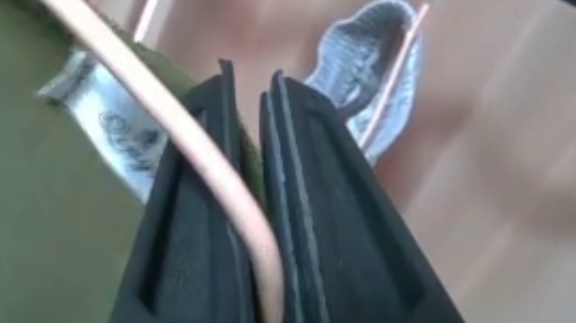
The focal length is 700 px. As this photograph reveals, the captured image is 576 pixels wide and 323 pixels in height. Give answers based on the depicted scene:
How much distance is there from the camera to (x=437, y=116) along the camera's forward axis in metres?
0.803

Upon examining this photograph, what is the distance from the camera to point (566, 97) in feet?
2.456

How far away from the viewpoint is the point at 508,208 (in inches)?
32.60

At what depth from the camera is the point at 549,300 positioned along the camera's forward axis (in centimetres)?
87.2

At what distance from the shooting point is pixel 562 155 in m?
0.780

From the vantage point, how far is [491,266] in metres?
0.871

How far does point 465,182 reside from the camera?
82.9 cm

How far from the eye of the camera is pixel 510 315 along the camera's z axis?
2.944 feet

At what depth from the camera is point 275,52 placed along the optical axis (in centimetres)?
77.0
